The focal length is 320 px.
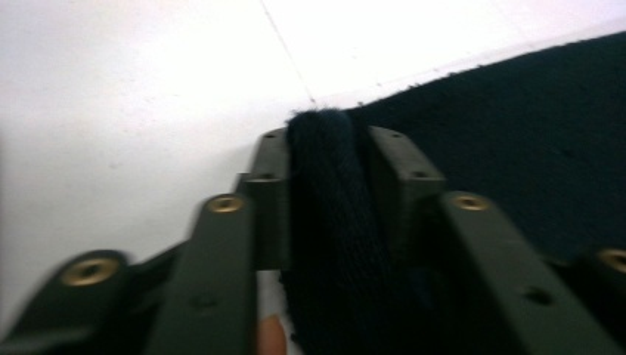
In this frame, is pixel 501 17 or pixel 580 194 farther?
pixel 501 17

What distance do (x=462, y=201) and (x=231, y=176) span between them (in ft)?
0.235

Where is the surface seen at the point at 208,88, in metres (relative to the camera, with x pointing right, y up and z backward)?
(-0.040, 0.035, -0.123)

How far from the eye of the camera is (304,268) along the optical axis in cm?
8.9

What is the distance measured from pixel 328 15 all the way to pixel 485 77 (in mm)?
75

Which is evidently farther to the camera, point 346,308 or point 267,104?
point 267,104

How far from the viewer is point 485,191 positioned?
4.14 inches

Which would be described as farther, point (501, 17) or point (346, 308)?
point (501, 17)

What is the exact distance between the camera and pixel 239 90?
124mm

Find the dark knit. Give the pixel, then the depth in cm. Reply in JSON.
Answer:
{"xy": [332, 222], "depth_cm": 8.7}

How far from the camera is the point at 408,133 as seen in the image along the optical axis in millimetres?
108

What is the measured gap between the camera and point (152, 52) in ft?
0.419

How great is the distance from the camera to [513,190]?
10.6cm

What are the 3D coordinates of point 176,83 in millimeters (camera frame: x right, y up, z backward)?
(-52, 36, -122)

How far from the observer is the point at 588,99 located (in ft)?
0.421

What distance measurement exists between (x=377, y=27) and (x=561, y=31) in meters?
0.103

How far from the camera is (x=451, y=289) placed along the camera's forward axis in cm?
6.2

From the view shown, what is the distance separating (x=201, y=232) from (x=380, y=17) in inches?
5.47
